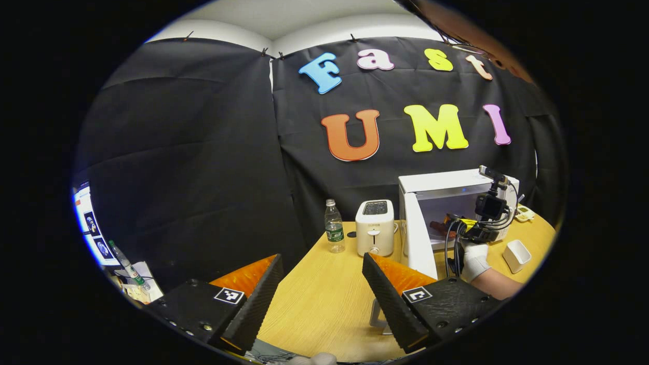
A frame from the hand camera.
Prompt: What distance separates point (x=208, y=96) from the camera, in centimetres?
Response: 55.9 cm

Prompt: Need to know the nearer one: point (x=441, y=236) or point (x=199, y=185).
Response: point (x=441, y=236)

Prompt: Compare point (x=342, y=233) with point (x=416, y=160): which one is closer to the camera?
Response: point (x=342, y=233)

Prompt: Compute the depth of point (x=268, y=69) in camera coordinates. Report lengths in centimetres.
Response: 77.9 cm

